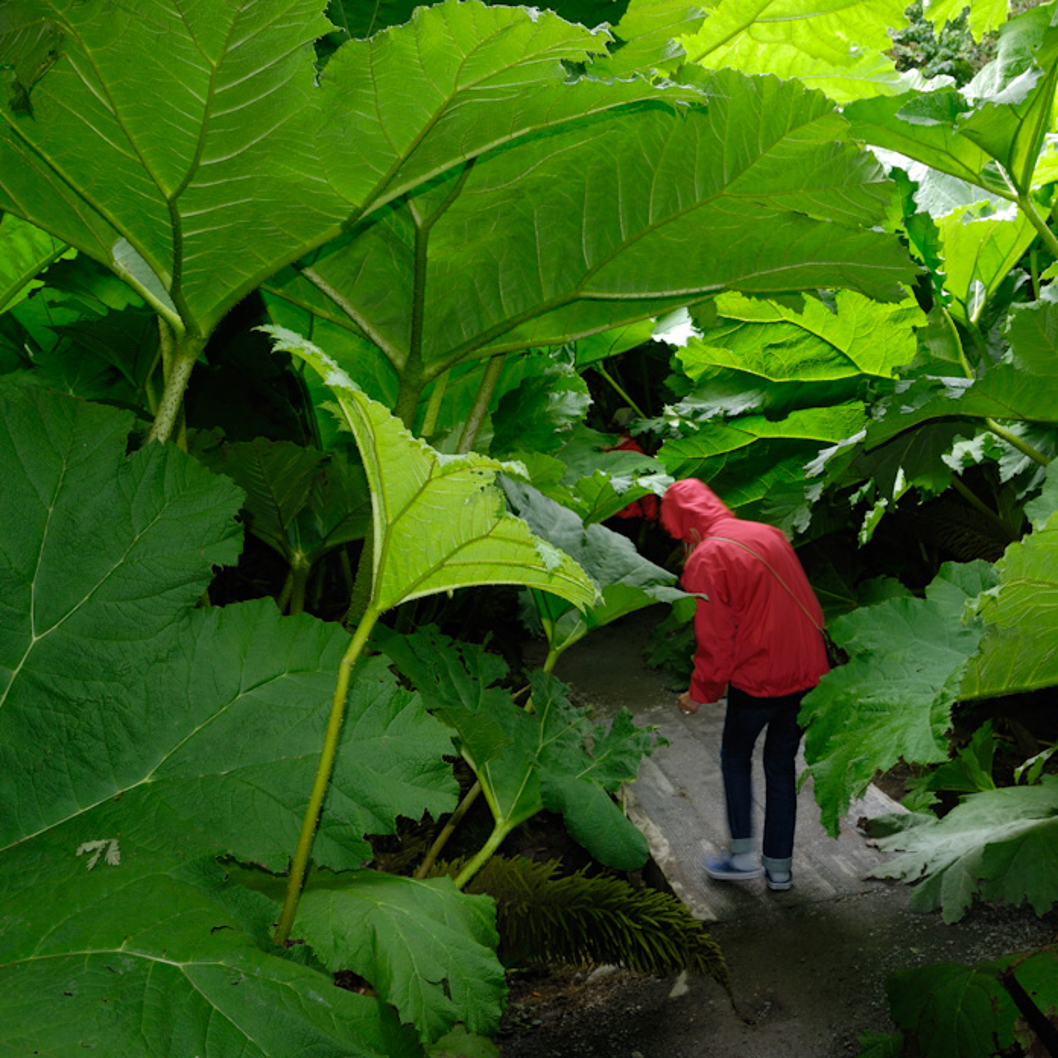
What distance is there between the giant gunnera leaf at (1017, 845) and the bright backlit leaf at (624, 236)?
234.7 cm.
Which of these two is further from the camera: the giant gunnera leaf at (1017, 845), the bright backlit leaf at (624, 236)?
The giant gunnera leaf.
